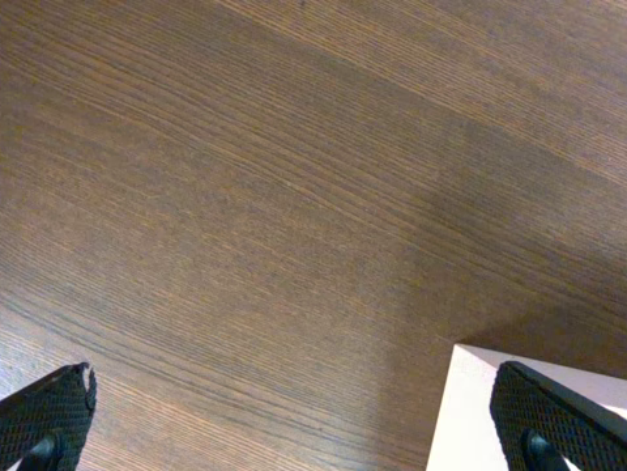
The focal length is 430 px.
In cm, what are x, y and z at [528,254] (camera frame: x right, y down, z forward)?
(15.9, 1.4, 31.9)

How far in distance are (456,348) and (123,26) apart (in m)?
0.34

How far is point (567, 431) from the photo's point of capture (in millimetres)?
72

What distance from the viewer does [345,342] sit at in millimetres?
310

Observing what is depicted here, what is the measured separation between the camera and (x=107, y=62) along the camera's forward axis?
307 millimetres

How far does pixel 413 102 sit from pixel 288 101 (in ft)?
0.30

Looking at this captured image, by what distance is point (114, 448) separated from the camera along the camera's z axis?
29.9cm

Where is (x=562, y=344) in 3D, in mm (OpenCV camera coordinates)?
(184, 81, 319)

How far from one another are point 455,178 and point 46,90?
1.015 ft

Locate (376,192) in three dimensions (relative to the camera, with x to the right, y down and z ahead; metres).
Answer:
(0.046, -0.031, 0.314)

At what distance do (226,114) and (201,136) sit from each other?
0.03 meters

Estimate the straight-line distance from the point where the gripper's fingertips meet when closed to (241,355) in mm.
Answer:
223

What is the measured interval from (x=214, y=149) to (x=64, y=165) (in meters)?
0.11

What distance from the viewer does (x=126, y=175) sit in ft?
1.00

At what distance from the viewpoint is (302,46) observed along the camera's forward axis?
314 mm

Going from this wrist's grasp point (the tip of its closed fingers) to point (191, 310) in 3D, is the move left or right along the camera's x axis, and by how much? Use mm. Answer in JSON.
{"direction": "left", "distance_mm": 84}

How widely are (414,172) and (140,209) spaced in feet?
0.67

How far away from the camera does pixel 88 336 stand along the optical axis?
30.1cm

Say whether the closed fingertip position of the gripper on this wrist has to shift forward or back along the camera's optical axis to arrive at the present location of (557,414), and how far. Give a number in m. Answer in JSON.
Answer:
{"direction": "back", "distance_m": 0.020}

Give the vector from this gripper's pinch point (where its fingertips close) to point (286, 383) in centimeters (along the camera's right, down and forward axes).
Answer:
(-1.5, 7.4, 21.2)

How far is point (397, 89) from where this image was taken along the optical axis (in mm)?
317

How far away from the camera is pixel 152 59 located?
0.31 metres
